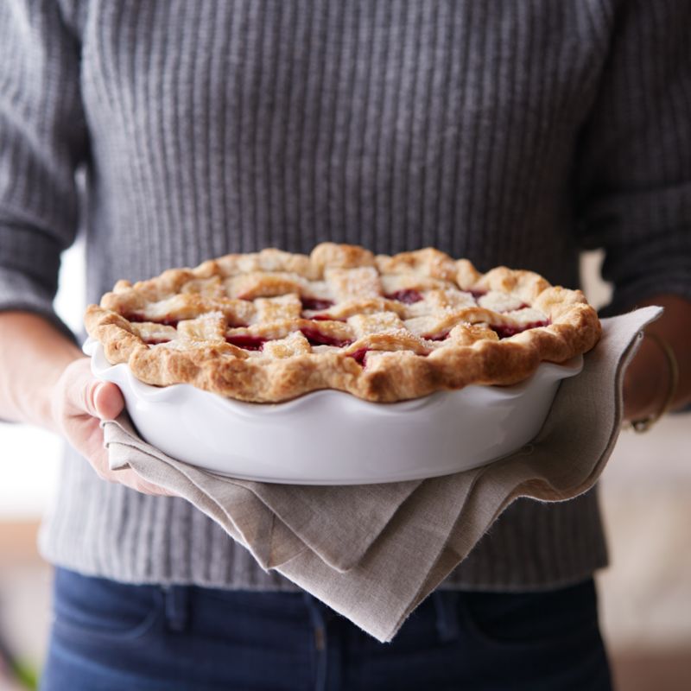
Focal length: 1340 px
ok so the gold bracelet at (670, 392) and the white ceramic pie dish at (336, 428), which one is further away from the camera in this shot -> gold bracelet
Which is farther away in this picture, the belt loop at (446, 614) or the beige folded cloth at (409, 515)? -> belt loop
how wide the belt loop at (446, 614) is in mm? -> 13
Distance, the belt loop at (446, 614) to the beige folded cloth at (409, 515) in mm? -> 209
